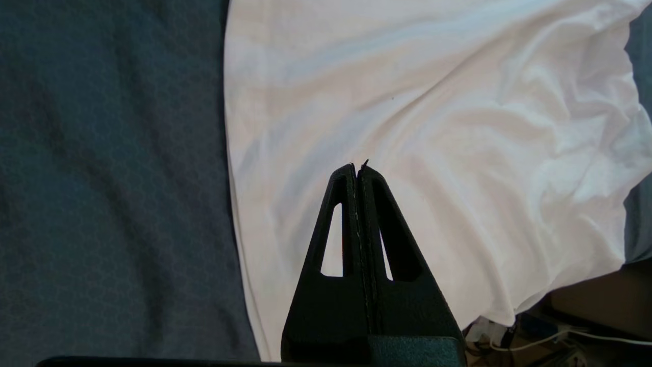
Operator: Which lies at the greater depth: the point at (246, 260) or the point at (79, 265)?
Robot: the point at (246, 260)
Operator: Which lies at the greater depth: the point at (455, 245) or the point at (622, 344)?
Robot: the point at (622, 344)
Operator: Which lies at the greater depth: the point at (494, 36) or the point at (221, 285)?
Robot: the point at (494, 36)
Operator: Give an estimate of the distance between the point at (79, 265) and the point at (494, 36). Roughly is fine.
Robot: around 41 cm
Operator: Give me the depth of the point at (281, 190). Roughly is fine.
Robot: around 23 cm
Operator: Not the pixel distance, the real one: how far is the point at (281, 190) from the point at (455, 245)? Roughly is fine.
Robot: around 21 cm
